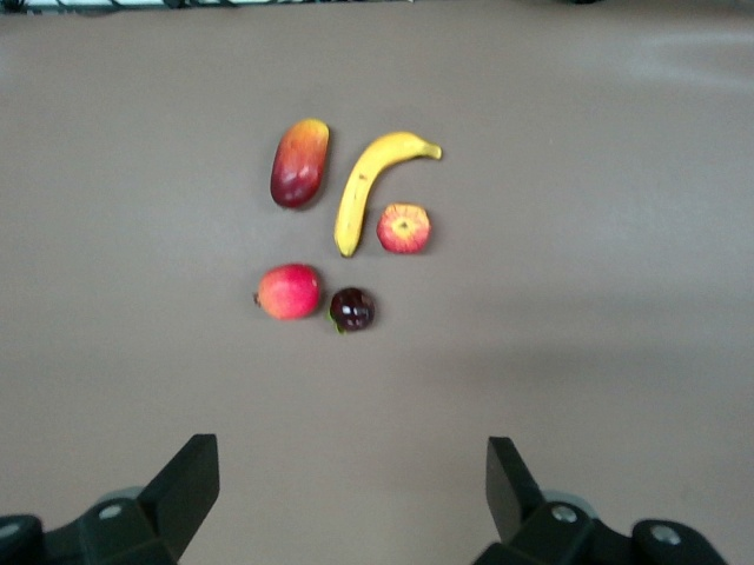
Q1. Checking: how far is the banana from my camera right now?
A1. About 0.594 metres

Q2. Let's figure out how wide the bright red fruit at pixel (286, 294) is.
A2. About 0.080 metres

Q3. What's the depth of the bright red fruit at pixel (286, 294) in this frame?
A3. About 0.578 metres

Q4. Between the bright red fruit at pixel (286, 294) and the banana at pixel (394, 147), how far is it?
A4. About 0.235 metres

